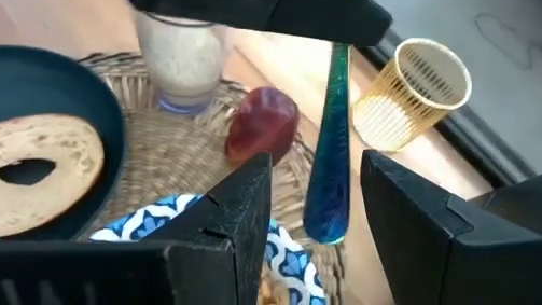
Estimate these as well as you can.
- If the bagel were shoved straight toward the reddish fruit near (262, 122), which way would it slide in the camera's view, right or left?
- right
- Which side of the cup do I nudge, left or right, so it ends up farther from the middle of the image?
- left
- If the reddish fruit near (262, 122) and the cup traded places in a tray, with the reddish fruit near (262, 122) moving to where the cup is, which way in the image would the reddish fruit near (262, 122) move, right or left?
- right
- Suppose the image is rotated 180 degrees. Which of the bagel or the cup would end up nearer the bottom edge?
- the cup
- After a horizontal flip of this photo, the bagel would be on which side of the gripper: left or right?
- right
